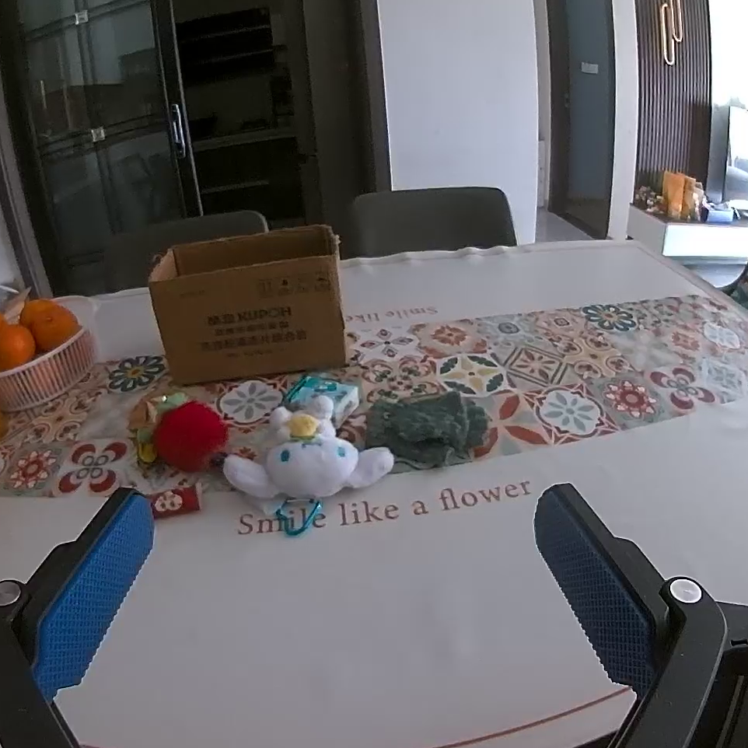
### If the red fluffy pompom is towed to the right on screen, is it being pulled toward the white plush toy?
yes

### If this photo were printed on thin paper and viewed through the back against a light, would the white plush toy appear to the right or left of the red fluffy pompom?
left

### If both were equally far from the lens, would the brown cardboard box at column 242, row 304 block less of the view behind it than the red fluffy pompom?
no

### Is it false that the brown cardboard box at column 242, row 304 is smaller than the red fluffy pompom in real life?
yes

